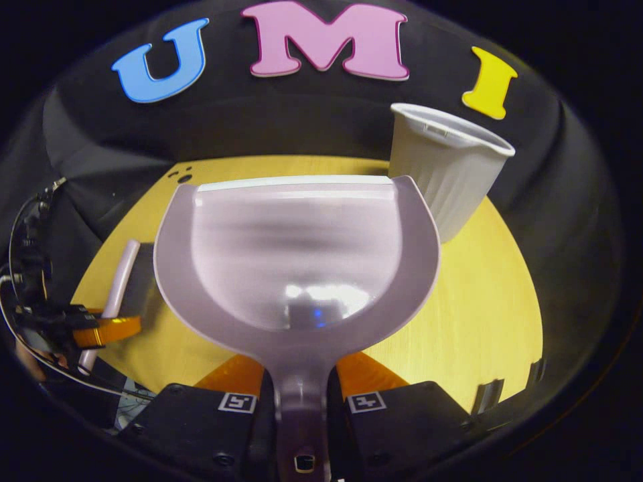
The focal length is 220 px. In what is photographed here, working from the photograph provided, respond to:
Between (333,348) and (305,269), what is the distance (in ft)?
0.23

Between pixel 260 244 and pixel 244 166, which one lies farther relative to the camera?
pixel 244 166

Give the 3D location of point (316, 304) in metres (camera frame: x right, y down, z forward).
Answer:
(-0.003, 0.053, 0.149)

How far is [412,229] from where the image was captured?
161mm

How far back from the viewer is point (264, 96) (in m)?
0.32

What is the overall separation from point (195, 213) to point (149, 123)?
466 mm

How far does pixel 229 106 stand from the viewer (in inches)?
12.97

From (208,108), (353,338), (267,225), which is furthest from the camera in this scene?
(208,108)

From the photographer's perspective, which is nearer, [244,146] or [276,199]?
[276,199]

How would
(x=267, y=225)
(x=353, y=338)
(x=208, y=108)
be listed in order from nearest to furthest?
1. (x=353, y=338)
2. (x=267, y=225)
3. (x=208, y=108)

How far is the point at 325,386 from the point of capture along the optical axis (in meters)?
0.08

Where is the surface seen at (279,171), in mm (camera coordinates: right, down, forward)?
(-80, -156, 397)

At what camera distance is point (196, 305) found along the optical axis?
0.399 ft

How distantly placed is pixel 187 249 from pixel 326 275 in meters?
0.12

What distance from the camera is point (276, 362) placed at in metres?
0.10

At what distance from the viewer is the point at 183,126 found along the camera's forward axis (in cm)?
35.8

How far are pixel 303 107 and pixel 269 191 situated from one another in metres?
0.31

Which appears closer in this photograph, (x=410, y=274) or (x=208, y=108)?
(x=410, y=274)

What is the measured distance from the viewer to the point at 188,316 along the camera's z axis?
4.13 inches

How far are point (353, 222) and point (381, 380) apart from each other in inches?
5.09

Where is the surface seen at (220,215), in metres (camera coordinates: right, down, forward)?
(-0.086, -0.025, 0.166)

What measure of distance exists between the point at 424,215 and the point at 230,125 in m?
0.45

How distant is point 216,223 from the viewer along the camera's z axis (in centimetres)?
16.5
